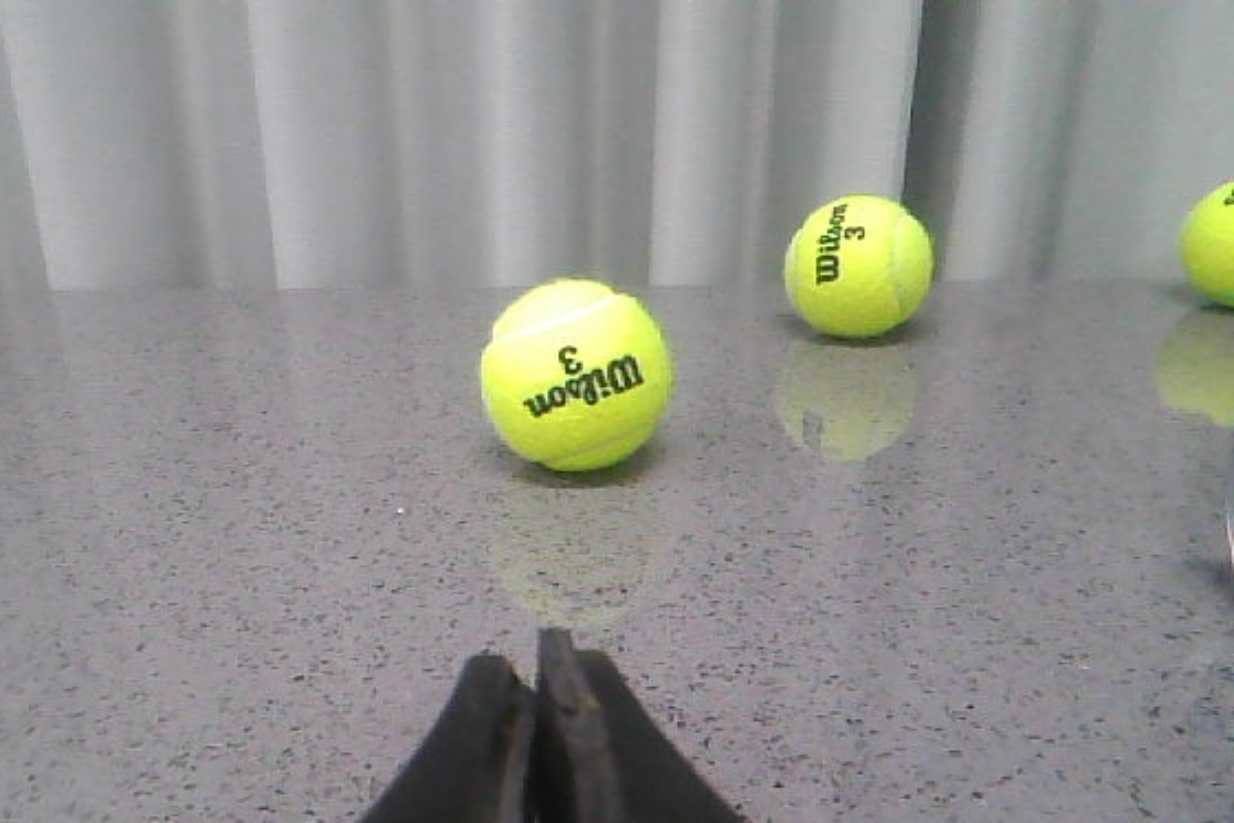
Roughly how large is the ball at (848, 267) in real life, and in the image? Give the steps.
Physical size: about 6.6 cm
Opposite edges: (784, 267), (931, 267)
Apparent size = 931 - 784 = 147 px
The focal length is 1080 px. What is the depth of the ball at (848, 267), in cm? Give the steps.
Distance = focal length * physical size / apparent size = 1080 * 6.6 / 147 = 48.5 cm
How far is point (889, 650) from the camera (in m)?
0.277
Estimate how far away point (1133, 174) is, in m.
0.622
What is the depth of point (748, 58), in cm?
60.7
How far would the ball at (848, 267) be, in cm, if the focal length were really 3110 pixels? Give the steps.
Distance = focal length * physical size / apparent size = 3110 * 6.6 / 147 = 139.6 cm
